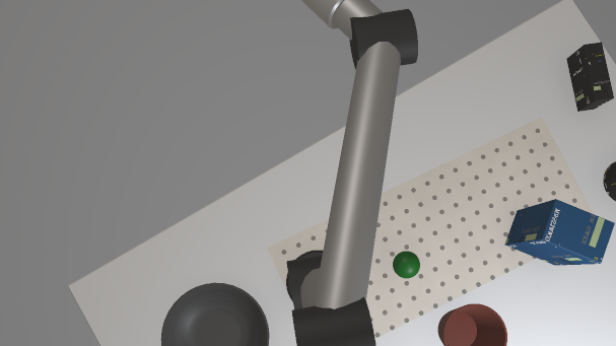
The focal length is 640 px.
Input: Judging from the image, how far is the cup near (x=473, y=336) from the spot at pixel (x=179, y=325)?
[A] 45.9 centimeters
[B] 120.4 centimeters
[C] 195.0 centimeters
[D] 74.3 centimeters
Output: [A]
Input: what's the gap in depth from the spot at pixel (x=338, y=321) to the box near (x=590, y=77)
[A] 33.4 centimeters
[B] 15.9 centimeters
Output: [A]
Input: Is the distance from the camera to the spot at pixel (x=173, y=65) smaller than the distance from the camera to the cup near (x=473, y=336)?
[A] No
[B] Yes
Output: [A]
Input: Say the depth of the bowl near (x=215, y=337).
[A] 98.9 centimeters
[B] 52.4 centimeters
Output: [A]
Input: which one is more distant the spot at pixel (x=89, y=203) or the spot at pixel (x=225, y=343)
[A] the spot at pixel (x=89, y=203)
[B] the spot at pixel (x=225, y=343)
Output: [A]
